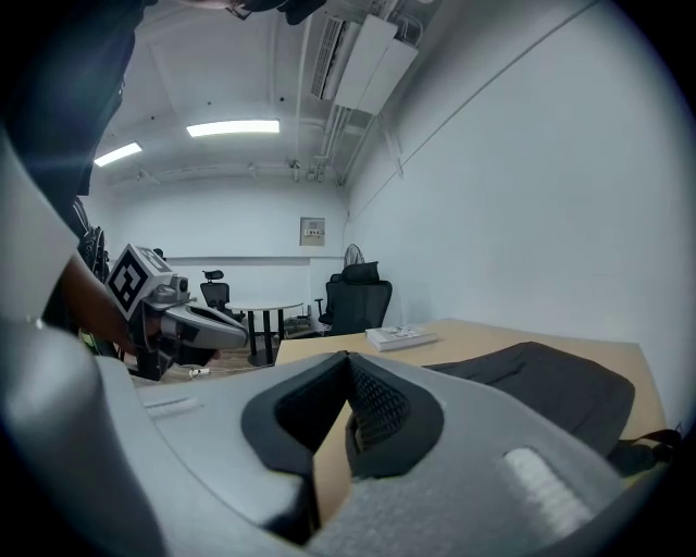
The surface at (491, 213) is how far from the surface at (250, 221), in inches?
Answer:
approx. 120.6 inches
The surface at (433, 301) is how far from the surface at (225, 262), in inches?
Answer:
approx. 118.9 inches
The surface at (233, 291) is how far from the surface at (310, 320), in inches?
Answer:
approx. 56.1 inches
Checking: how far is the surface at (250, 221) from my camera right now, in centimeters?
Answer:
approx. 249.8 centimeters
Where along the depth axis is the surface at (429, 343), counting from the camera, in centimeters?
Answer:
approx. 57.8 centimeters
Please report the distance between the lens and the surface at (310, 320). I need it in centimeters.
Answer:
approx. 272.5 centimeters
